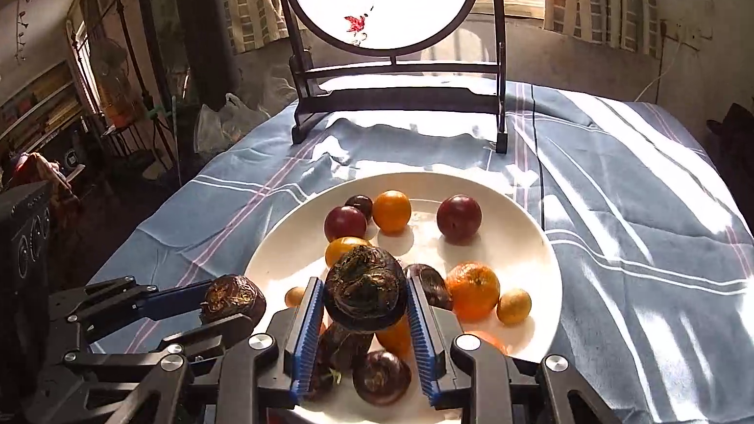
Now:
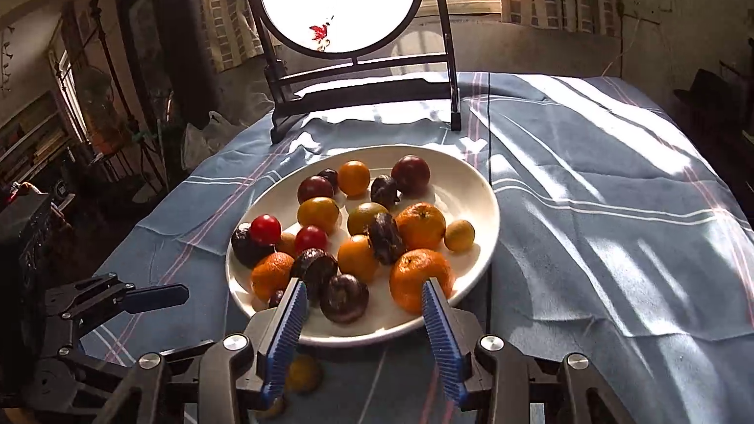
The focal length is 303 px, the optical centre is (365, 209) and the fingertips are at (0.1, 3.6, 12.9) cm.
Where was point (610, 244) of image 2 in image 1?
[655, 316]
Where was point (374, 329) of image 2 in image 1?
[410, 418]
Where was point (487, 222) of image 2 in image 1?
[544, 290]
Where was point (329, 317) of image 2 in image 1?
[363, 396]
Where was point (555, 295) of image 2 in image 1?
[600, 380]
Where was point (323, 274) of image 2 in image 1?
[359, 345]
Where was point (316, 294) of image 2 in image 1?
[349, 365]
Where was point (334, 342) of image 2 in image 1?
out of view
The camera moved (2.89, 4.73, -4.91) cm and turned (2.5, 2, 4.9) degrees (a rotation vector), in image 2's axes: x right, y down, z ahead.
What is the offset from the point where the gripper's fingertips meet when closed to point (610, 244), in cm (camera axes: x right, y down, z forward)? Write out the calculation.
Match in image 1: (655, 316)
Lens distortion: too large to triangulate
Depth by eye ≈ 21.3 cm
Right of the camera ≈ 23.0 cm
Down from the camera ≈ 3.3 cm
Offset = (right, down, depth) - fingertips = (23.0, 3.3, 21.3) - (0.1, 3.6, 12.9) = (22.9, -0.3, 8.4) cm
Between the fingers? no
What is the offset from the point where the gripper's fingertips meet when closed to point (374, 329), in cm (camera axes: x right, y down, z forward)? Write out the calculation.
Match in image 1: (410, 418)
Lens distortion: too large to triangulate
Depth by eye ≈ 20.2 cm
Right of the camera ≈ 0.6 cm
Down from the camera ≈ 8.5 cm
Offset = (right, down, depth) - fingertips = (0.6, 8.5, 20.2) - (0.1, 3.6, 12.9) = (0.5, 4.9, 7.3) cm
Between the fingers? no
